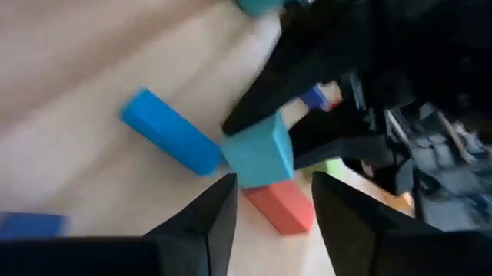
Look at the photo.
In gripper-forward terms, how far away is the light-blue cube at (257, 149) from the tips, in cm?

About 1.5 cm

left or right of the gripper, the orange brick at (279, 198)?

Right

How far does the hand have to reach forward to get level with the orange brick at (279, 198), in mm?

About 83 mm

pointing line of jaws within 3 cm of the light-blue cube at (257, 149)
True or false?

True

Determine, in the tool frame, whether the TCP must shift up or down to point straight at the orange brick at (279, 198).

Down

